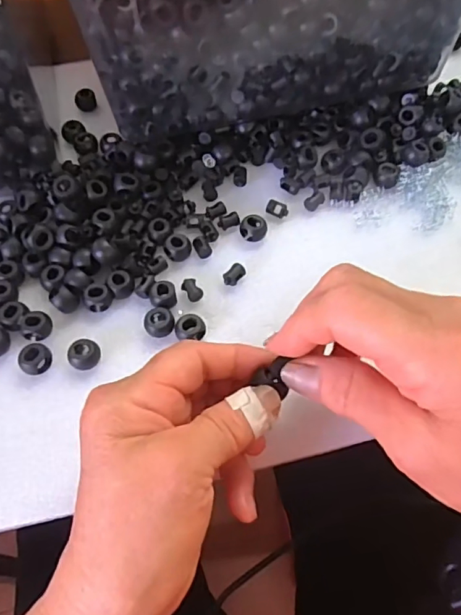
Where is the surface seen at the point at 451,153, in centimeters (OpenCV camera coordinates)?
(15.9, -11.1, 35.6)

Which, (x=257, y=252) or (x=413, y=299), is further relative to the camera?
(x=257, y=252)

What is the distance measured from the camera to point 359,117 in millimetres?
358

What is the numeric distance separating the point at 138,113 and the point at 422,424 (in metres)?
0.267

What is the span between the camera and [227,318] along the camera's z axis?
0.302 metres

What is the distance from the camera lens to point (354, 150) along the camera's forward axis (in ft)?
1.157

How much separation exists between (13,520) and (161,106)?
26.4cm

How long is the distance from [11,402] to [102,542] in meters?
0.125

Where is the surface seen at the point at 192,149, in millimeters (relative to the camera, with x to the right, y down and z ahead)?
(-27, -112, 349)

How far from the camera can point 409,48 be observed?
35.0 cm

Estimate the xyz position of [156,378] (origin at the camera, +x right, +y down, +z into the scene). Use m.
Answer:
(-0.032, 0.030, 0.210)

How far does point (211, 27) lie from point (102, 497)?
0.877 ft

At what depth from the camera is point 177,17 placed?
28.7cm

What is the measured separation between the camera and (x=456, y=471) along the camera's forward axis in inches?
6.83

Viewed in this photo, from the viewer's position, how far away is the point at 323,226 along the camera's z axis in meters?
0.335

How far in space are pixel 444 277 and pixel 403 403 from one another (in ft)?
0.496

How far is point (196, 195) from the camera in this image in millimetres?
347

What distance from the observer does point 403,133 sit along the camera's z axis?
0.357 meters

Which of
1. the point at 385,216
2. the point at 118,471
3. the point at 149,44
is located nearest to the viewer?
the point at 118,471

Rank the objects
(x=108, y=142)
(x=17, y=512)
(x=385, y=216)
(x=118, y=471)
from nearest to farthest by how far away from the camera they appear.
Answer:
(x=118, y=471), (x=17, y=512), (x=385, y=216), (x=108, y=142)

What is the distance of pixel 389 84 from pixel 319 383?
26.6 cm

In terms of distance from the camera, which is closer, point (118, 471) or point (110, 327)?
point (118, 471)

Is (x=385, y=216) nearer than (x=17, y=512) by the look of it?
No
